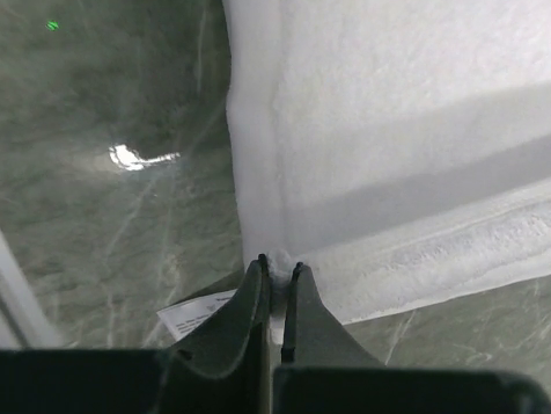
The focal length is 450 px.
Input: Pixel column 351, row 111: less than 30 centimetres from camera?
A: No
B: Yes
Output: B
Input: Say the depth of pixel column 144, row 166.
A: 19.7 centimetres
B: 9.5 centimetres
Output: A
Input: what is distance of pixel column 103, row 273 to the camera
A: 58.5 centimetres
B: 35.5 centimetres
C: 96.4 centimetres
D: 21.5 centimetres
Output: D
